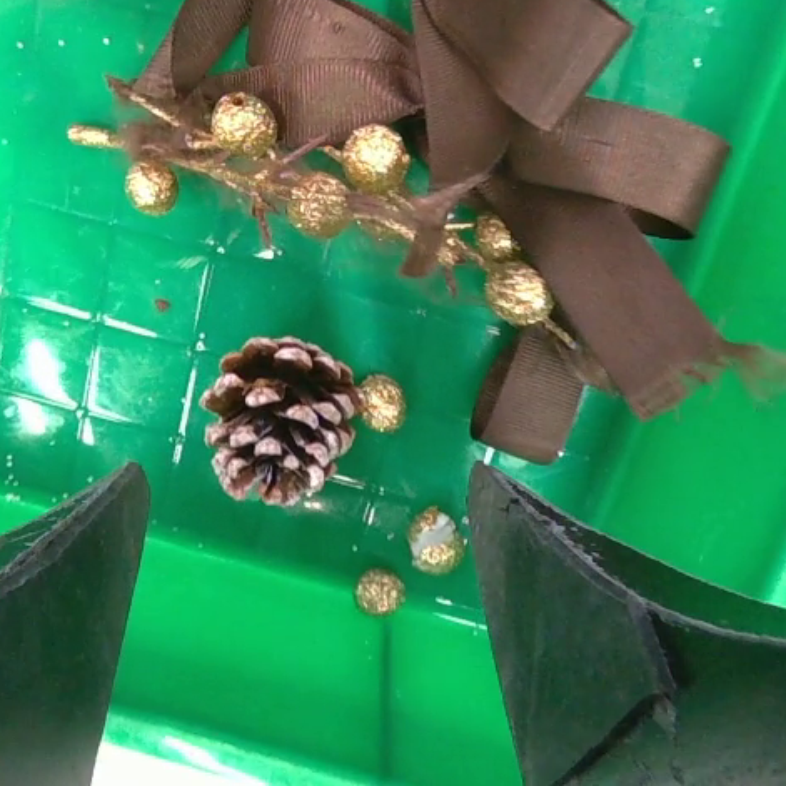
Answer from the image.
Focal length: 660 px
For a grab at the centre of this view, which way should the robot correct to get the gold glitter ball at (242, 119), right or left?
left

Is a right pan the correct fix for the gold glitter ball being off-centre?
no

